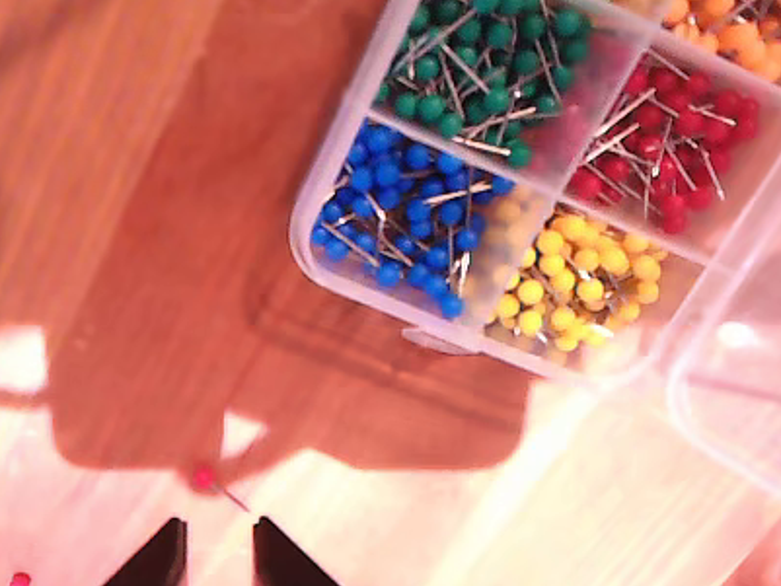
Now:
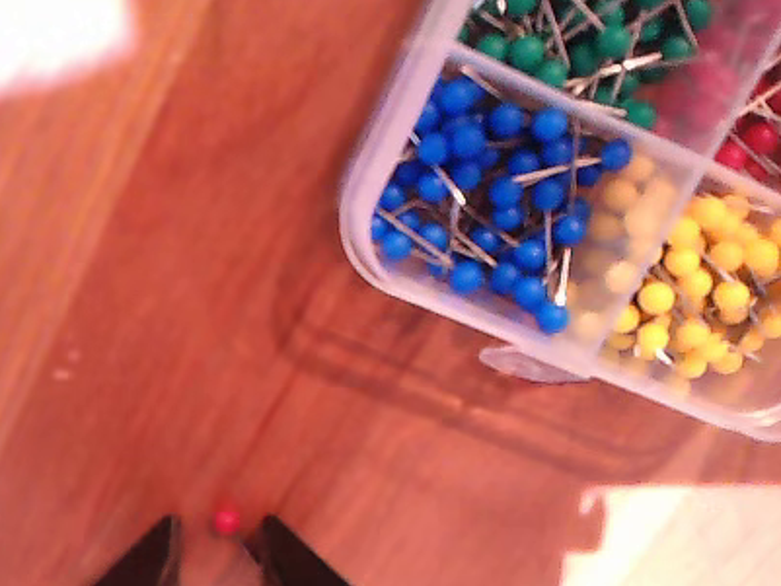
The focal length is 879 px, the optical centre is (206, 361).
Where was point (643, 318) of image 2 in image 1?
[523, 306]
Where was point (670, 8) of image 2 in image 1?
[542, 74]
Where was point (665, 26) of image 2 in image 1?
[538, 87]
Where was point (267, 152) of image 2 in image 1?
[239, 175]
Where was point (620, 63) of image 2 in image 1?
[503, 115]
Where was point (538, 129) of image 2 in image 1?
[442, 164]
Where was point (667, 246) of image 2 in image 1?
[539, 252]
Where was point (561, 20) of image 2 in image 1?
[458, 83]
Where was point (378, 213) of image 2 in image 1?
[321, 224]
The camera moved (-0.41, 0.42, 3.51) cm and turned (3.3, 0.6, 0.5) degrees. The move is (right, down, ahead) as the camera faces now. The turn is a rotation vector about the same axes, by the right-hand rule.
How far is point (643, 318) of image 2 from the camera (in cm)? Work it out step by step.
Same point in image 1: (523, 306)
Lens distortion: small
Without the rotation = (523, 306) rotated by (-3.3, -0.6, -0.5) degrees = (512, 354)
Parallax in x = 512 - 643 = -131 px
Pixels from centre = 512 - 206 = 306 px
Depth = (focal length * move right - pixels from centre * move ahead) / parallax = (879 * (-0.41) - 306 * 3.51) / (-131) = (-360.39 - 1074.06) / (-131) = -1434.45 / (-131) = 11.0 cm
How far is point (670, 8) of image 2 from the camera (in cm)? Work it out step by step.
Same point in image 1: (542, 74)
Lens distortion: small
Without the rotation = (542, 74) rotated by (-3.3, -0.6, -0.5) degrees = (524, 127)
Parallax in x = 524 - 670 = -146 px
Pixels from centre = 524 - 206 = 318 px
Depth = (focal length * move right - pixels from centre * move ahead) / parallax = (879 * (-0.41) - 318 * 3.51) / (-146) = (-360.39 - 1116.18) / (-146) = -1476.57 / (-146) = 10.1 cm
